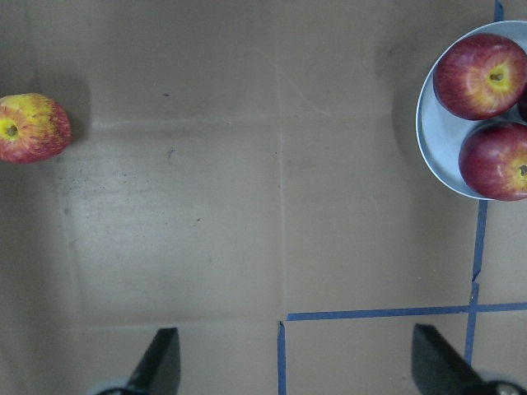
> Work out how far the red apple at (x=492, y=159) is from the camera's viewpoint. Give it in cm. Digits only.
35.9
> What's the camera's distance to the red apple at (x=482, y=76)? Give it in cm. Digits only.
33.3
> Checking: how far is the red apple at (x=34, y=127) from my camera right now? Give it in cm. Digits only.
34.9
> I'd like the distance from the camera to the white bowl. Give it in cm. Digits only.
40.7
